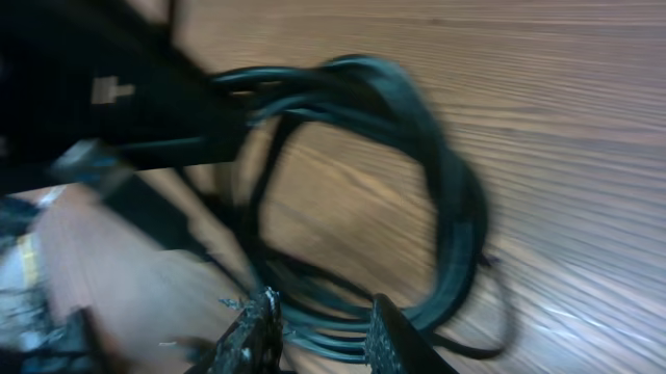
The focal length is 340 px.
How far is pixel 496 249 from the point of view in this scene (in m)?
0.27

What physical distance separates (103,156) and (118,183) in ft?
0.03

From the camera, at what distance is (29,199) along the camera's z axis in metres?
0.77

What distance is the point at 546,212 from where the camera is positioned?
0.26 m

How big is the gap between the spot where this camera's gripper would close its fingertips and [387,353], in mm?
29

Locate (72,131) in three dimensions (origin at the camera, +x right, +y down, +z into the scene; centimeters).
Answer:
(-6.8, -1.4, 8.9)

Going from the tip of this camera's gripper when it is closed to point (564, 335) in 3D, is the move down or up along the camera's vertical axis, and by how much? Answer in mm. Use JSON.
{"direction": "down", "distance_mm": 65}

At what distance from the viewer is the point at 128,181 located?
102 millimetres

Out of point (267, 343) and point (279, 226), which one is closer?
point (267, 343)

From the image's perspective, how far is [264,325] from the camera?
7.7 cm

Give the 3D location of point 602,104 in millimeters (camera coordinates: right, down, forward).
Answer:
(220, -66, 271)

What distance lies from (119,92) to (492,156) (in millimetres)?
291

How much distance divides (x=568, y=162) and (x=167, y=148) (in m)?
0.29

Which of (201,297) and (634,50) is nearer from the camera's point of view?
(634,50)

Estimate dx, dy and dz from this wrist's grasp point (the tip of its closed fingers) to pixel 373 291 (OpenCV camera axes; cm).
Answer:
(3.8, 6.0, 20.6)

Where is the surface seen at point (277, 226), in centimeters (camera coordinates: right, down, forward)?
(-6.1, 4.8, 39.0)

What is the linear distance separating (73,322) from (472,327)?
527 mm

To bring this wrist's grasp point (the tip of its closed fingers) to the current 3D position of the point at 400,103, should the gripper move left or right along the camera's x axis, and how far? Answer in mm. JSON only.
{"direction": "right", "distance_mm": 22}

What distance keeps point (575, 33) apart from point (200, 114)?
358mm

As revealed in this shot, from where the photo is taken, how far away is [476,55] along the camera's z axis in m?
0.35

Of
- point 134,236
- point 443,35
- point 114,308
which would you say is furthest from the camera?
point 134,236

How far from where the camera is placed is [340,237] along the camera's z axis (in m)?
0.34

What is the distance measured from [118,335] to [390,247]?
1.306 ft

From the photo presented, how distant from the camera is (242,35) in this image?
2.092 feet

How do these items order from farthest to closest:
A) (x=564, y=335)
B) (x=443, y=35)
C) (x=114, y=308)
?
(x=114, y=308) > (x=443, y=35) > (x=564, y=335)

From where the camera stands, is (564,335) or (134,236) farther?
(134,236)

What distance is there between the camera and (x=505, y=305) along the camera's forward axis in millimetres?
247
